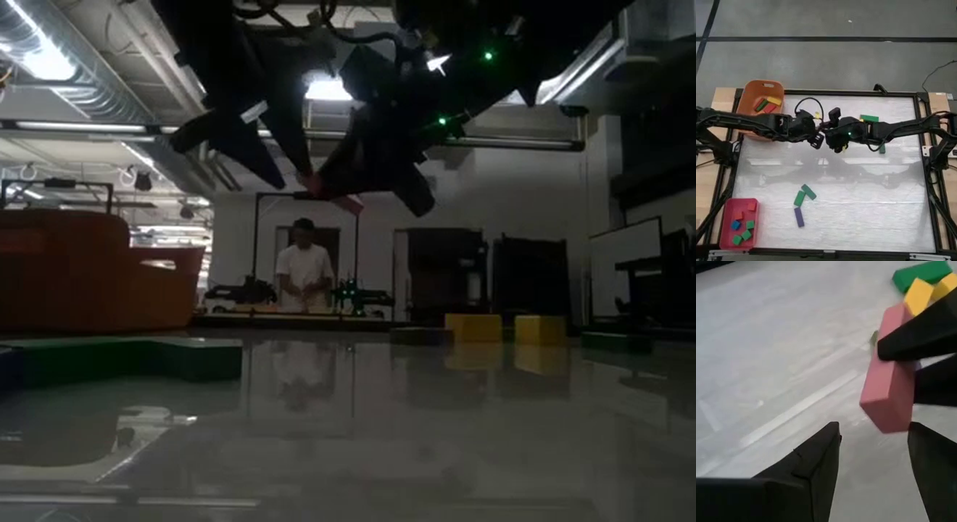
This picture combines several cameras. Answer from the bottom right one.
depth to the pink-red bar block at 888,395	9 cm.
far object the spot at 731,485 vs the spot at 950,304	The spot at 950,304.
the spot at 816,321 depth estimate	31 cm.
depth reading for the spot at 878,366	10 cm.
